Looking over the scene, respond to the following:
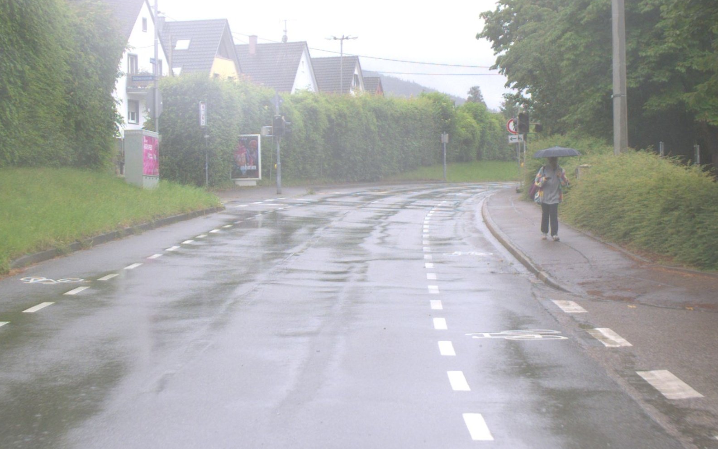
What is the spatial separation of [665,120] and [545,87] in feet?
36.7

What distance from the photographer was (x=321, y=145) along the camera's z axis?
252 ft

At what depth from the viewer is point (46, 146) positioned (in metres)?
36.0

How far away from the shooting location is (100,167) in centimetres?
4051

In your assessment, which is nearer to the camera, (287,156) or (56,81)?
(56,81)

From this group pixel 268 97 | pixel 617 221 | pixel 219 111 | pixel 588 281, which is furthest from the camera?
pixel 268 97

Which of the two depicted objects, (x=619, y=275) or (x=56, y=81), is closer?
(x=619, y=275)

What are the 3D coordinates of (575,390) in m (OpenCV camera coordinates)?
(1.53, 1.16, 11.00)

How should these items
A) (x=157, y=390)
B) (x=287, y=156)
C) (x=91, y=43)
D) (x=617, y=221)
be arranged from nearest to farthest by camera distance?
(x=157, y=390)
(x=617, y=221)
(x=91, y=43)
(x=287, y=156)

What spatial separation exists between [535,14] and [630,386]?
2648 inches

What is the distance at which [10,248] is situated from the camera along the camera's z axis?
815 inches

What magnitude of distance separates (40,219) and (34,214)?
0.81m

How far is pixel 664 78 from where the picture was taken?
46.7 meters

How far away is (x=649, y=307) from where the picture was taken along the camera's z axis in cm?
1723

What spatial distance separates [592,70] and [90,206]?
2432 centimetres

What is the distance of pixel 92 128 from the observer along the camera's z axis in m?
41.2

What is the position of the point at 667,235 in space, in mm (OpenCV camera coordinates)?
(4504, 157, 22727)

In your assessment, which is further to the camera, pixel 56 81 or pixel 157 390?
pixel 56 81

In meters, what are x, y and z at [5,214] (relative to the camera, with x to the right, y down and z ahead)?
(-5.87, -0.16, 25.64)

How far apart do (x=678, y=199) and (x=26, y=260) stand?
9.35 metres

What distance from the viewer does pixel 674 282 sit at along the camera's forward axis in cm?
1919

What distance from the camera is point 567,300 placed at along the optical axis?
1793 centimetres

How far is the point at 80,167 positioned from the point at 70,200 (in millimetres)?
7939
